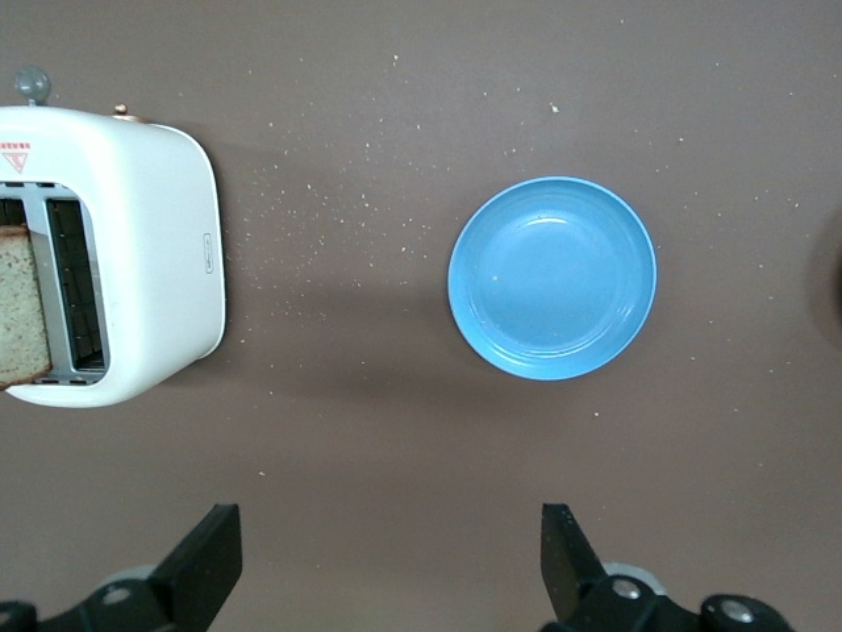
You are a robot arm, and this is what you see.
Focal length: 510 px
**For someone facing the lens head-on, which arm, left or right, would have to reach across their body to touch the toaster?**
Left.

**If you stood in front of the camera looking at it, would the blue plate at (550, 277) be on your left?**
Yes.

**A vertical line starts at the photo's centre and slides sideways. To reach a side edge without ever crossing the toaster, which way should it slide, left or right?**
Right.

